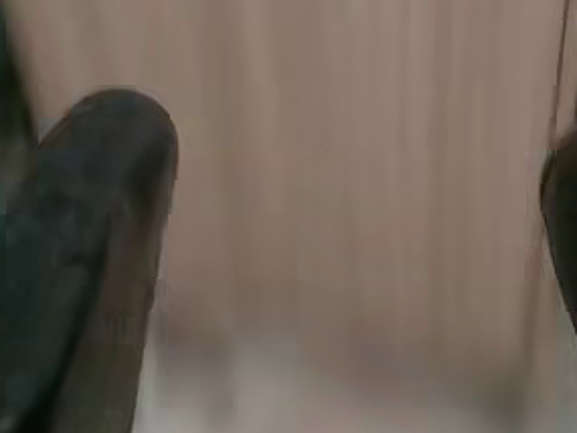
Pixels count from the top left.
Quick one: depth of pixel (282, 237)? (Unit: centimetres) around 95.3 centimetres
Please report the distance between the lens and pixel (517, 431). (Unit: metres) around 0.910 metres
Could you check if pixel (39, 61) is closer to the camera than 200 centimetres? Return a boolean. true
